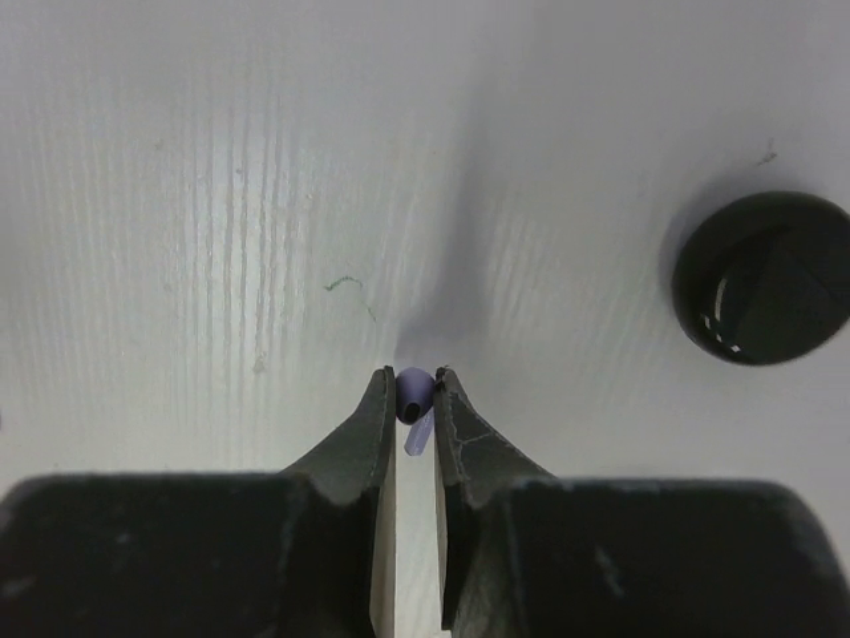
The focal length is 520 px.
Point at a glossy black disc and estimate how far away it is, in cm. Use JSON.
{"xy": [760, 277], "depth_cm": 13.4}
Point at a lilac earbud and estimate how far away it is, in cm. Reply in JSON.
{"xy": [413, 394], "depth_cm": 13.2}
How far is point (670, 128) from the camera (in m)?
0.14
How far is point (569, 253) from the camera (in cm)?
15.1
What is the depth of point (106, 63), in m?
0.13
